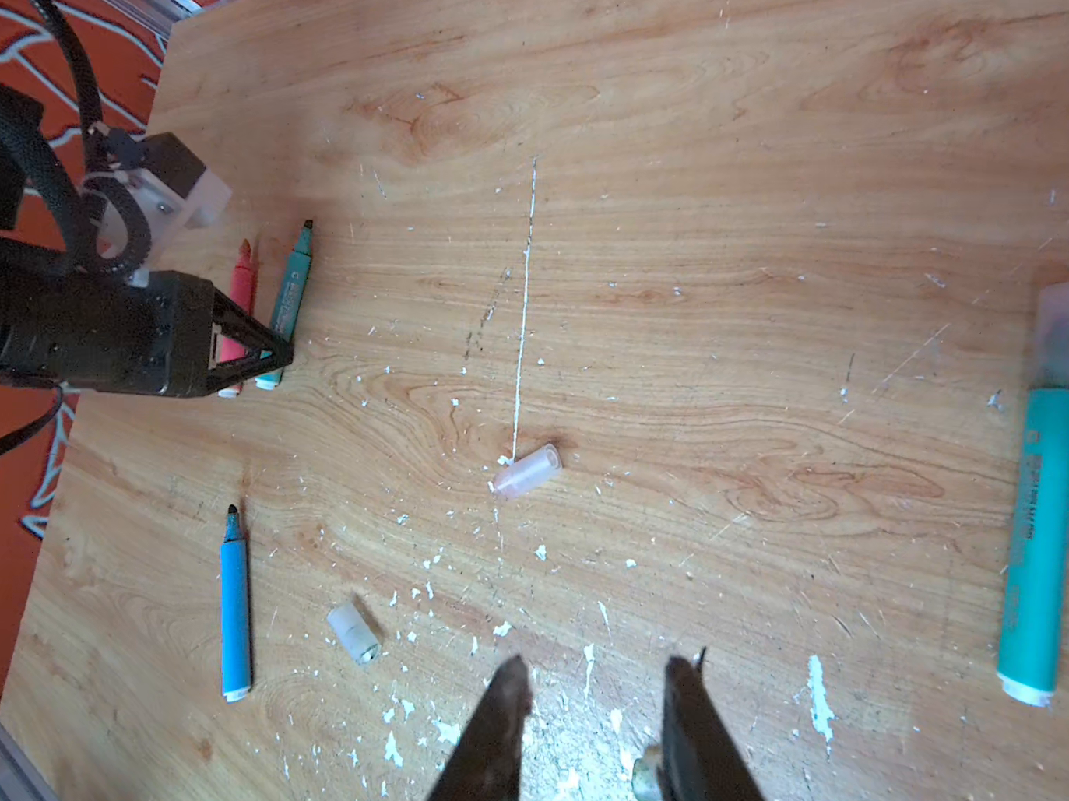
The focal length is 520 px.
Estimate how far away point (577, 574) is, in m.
0.263
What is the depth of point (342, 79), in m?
0.422
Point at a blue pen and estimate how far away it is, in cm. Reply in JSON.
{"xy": [233, 550], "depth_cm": 37.5}
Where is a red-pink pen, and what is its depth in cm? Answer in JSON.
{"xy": [243, 278], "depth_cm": 42.9}
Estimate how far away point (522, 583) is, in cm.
27.7
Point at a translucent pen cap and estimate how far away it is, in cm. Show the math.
Location: (1063, 314)
Edge pixels: (1058, 387), (1067, 282)
Size in the image = √((1067 − 1058)² + (387 − 282)²) = 105 px
True size ≈ 3.5 cm
Distance = focal length × true size / size in the image = 520 × 3.5 / 105 = 17.3 cm
